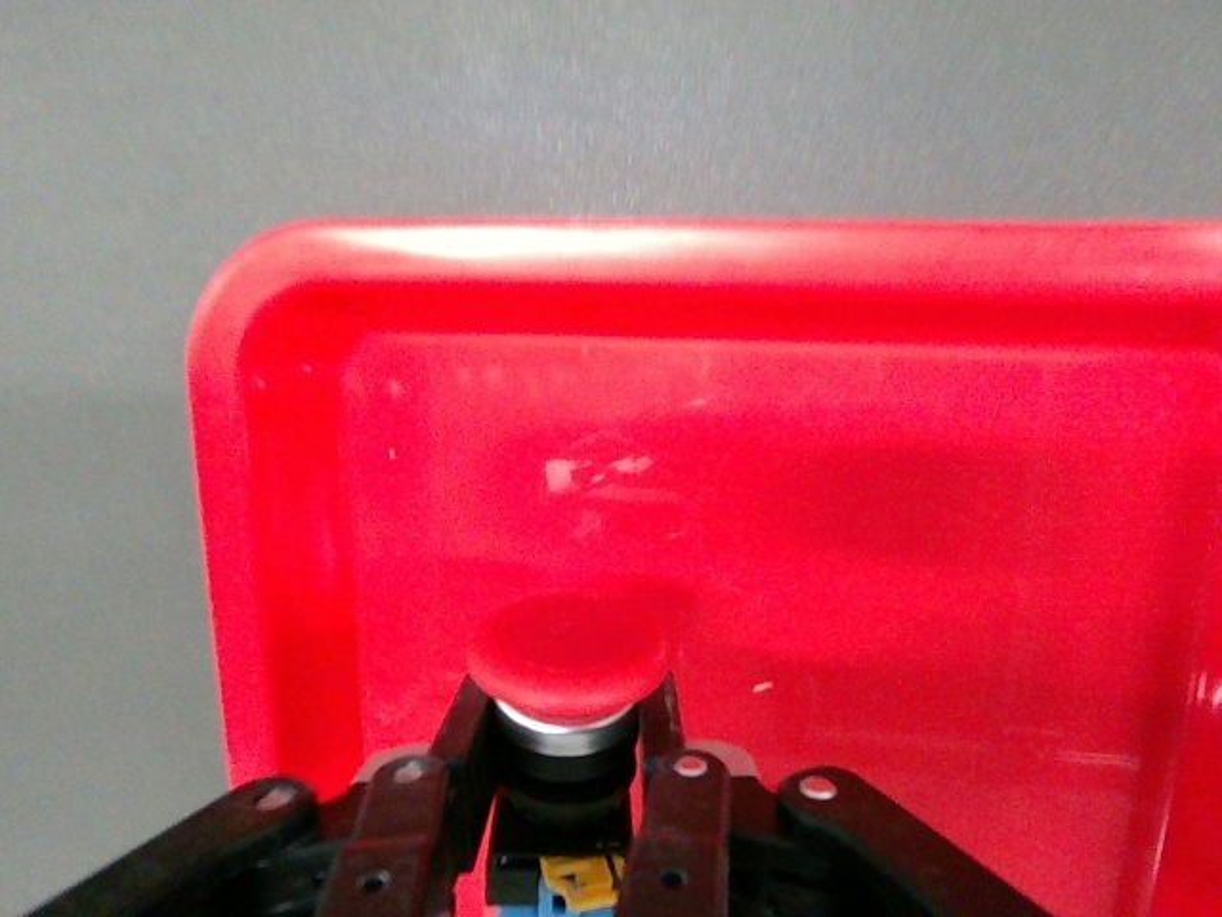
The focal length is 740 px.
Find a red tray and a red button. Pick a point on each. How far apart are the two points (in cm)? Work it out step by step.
Red tray: at (287, 480), depth ≈ 18.7 cm
Red button: at (566, 669), depth ≈ 12.6 cm
Difference in the image plane ≈ 8.1 cm
Depth difference = 18.7 − 12.6 = 6.1 cm
Straight-line distance = √(difference in the image plane² + depth difference²) = √(8.1² + 6.1²) = 10.1 cm
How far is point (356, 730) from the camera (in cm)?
21.6
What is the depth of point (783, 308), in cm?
16.5
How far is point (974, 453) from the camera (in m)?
0.175
